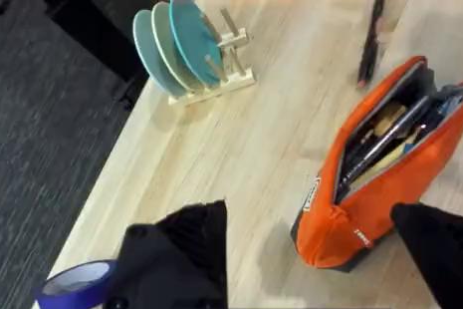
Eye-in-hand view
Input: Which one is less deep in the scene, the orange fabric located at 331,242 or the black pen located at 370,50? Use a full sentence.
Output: Comparing the orange fabric located at 331,242 with the black pen located at 370,50, the nearer to the camera is the orange fabric.
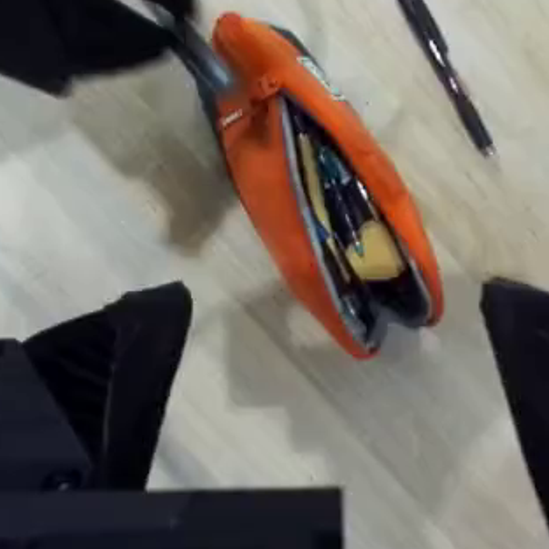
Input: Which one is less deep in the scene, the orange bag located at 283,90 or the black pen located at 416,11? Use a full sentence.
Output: Comparing the orange bag located at 283,90 with the black pen located at 416,11, the nearer to the camera is the orange bag.
